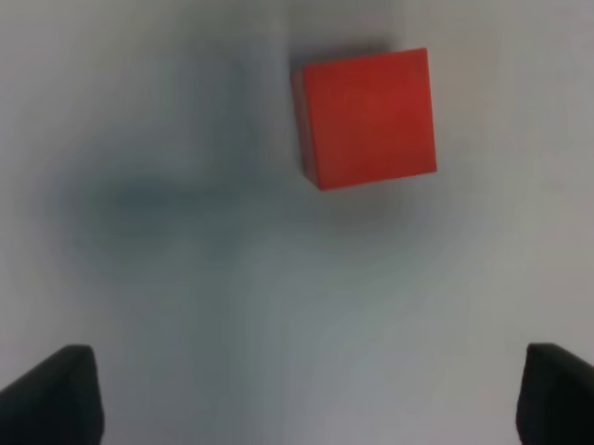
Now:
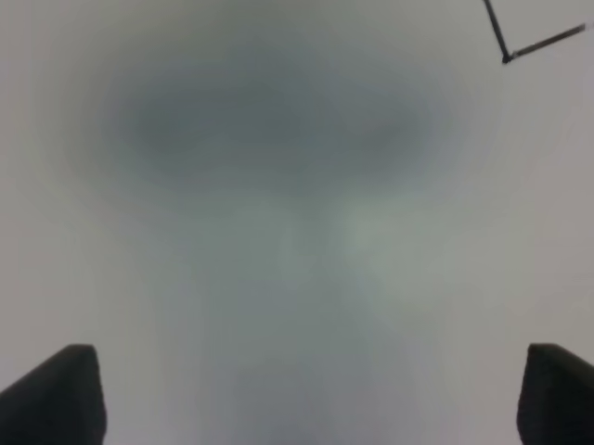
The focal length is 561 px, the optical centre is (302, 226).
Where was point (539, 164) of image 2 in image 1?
out of view
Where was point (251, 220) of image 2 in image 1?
out of view
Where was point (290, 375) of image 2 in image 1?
out of view
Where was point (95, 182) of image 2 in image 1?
out of view
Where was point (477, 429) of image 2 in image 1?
[440, 76]
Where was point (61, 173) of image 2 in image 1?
out of view
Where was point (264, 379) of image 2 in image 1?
out of view
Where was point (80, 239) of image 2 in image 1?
out of view
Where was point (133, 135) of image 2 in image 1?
out of view
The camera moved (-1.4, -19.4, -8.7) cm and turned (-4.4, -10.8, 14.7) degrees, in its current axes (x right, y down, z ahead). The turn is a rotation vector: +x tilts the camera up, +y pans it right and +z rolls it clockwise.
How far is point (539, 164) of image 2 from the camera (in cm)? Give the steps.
In image 1: out of view, so can't triangulate
Estimated depth ~ 25.4 cm
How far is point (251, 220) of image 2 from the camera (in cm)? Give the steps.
In image 1: out of view, so can't triangulate
Estimated depth ~ 26.4 cm
